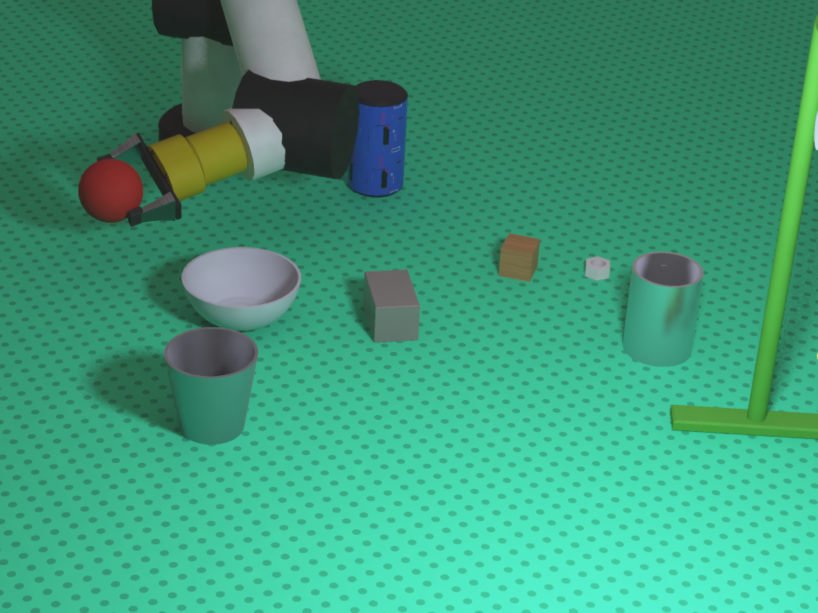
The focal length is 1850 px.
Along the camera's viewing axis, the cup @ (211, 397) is 1.67 m out.
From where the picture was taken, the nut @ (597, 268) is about 1.99 m away.
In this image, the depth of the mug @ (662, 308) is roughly 1.82 m.
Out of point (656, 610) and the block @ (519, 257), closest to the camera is point (656, 610).
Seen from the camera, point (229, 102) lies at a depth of 2.16 m.
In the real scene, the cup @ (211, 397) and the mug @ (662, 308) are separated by 0.46 m, point to point.
